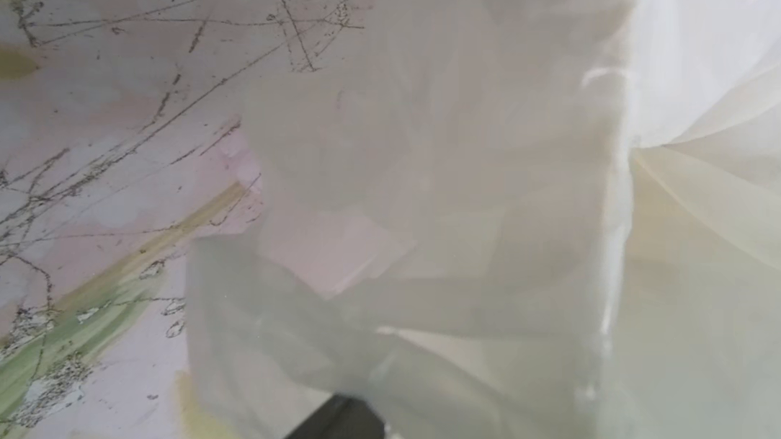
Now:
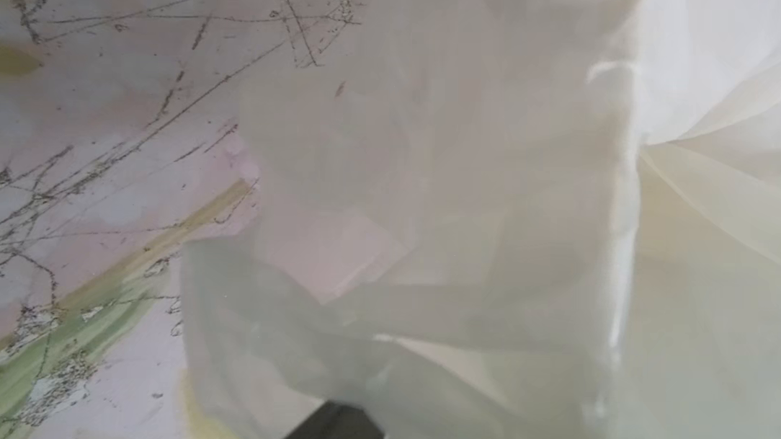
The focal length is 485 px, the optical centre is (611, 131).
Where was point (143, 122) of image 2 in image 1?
[139, 124]
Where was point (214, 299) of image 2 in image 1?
[210, 301]
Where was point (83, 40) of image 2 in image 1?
[80, 43]
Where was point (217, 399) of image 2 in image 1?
[212, 401]
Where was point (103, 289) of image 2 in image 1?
[99, 291]
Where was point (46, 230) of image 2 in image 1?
[42, 232]
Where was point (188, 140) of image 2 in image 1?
[184, 142]
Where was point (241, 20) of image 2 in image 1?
[238, 23]
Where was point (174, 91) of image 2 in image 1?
[171, 94]
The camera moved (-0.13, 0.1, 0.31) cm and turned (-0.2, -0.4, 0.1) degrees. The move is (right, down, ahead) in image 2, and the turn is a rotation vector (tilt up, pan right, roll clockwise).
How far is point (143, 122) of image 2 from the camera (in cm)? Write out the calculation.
In image 1: (139, 124)
Lens distortion: small
Without the rotation = (139, 124) rotated by (0.2, 0.4, -0.1) degrees = (146, 123)
Disparity in x = 146 − 143 = 3 px, too small to triangulate
Estimated depth ≈ 25.0 cm
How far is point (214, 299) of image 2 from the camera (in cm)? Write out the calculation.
In image 1: (210, 301)
Lens distortion: small, but non-square pixels can throw off triangulation
Estimated depth ≈ 24.1 cm
